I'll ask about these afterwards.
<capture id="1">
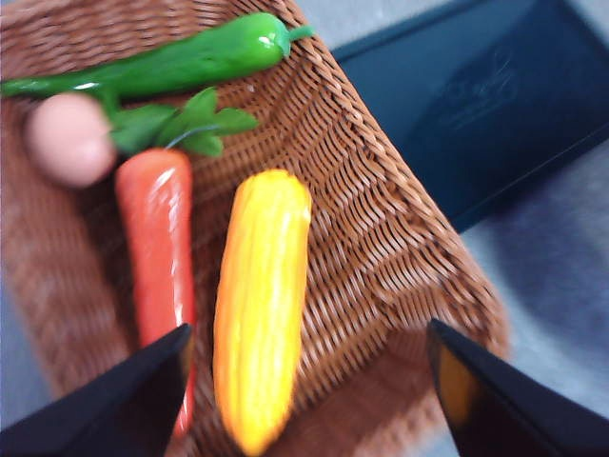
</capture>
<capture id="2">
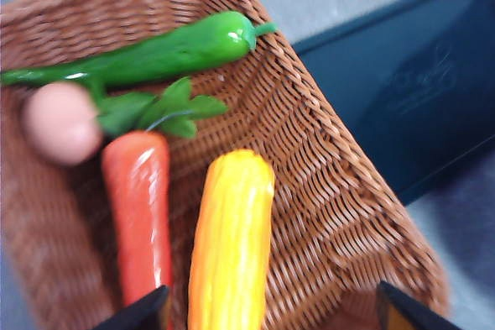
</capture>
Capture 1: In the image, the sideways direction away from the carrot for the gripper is right.
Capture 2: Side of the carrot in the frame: left.
